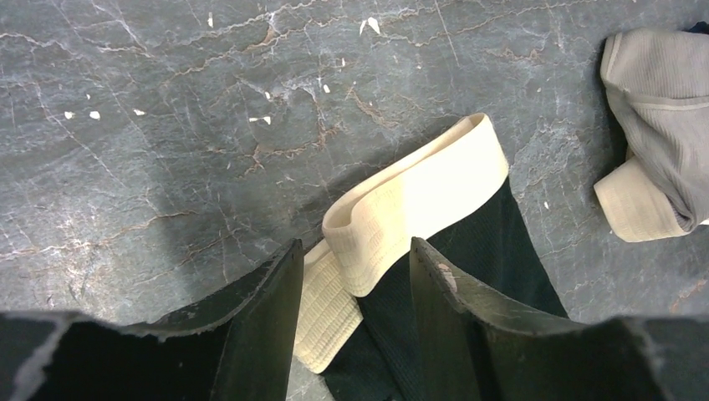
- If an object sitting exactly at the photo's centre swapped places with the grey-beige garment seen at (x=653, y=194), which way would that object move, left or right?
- right
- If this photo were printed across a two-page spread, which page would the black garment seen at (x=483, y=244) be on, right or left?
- right
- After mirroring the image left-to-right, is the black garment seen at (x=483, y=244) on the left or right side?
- left
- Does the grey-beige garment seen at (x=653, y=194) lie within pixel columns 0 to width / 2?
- no
